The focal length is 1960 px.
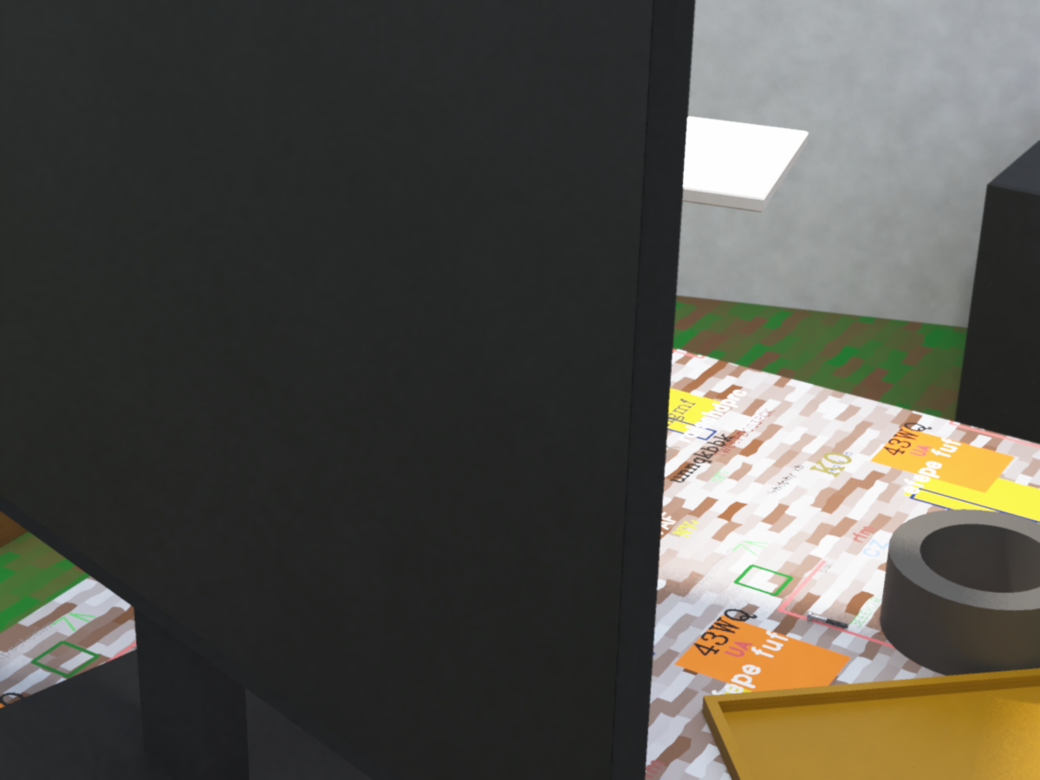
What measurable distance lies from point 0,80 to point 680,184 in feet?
1.33

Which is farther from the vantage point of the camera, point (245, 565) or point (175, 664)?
point (175, 664)

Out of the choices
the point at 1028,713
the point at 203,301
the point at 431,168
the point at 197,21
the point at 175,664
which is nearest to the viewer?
the point at 431,168

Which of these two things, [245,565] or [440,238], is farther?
[245,565]

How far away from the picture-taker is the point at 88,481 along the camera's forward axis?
924 mm

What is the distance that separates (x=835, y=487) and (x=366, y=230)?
2.095ft

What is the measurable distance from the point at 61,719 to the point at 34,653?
83mm

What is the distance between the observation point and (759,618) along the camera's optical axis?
113.2 cm

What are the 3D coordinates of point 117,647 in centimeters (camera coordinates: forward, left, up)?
(108.8, 22.4, -14.3)

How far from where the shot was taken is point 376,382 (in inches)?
28.71

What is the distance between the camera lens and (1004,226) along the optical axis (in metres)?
3.03

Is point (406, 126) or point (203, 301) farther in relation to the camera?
point (203, 301)

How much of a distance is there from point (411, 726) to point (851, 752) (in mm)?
321

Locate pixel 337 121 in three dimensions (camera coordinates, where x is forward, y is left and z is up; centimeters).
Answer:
(70.1, 6.5, 9.6)

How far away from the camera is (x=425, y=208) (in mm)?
678

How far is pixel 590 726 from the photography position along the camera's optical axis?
0.69 m

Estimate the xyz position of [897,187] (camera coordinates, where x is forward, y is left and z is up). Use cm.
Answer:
(352.5, -68.0, 36.5)

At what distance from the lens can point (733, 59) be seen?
3493mm

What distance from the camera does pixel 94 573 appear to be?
0.95m

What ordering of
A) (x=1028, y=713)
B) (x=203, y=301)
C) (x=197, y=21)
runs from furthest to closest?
(x=1028, y=713), (x=203, y=301), (x=197, y=21)

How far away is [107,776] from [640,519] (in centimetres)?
43.3

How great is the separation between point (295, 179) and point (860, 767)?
18.20 inches

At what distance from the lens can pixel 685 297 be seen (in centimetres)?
370.2
